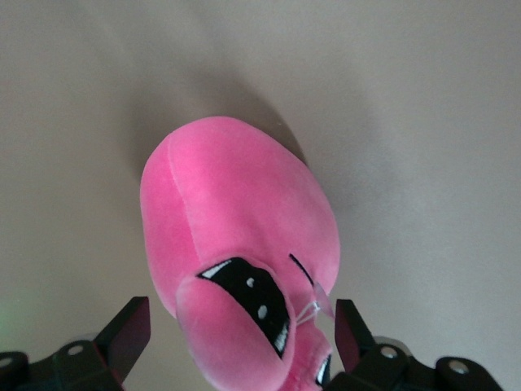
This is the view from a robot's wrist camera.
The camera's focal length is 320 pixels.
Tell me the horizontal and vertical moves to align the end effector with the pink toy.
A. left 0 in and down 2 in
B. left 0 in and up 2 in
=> B.
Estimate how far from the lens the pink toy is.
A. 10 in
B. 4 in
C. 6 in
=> C.
